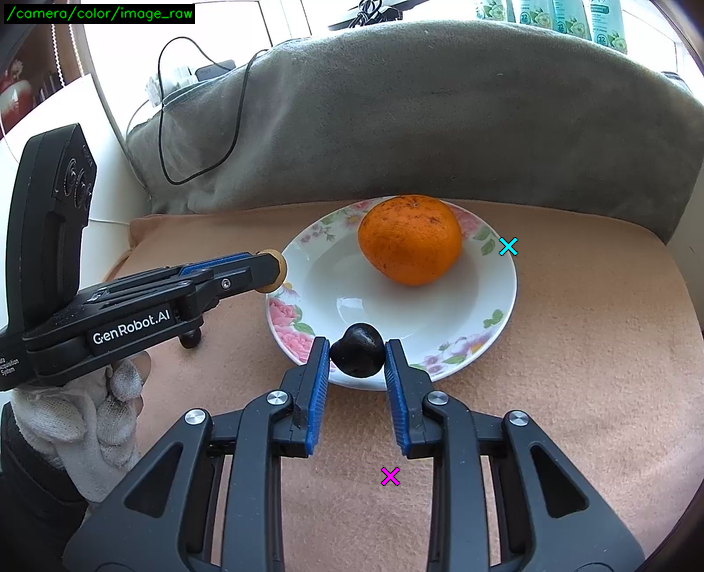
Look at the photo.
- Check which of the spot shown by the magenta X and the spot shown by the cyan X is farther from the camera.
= spot shown by the cyan X
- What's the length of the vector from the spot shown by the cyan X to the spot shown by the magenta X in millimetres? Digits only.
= 195
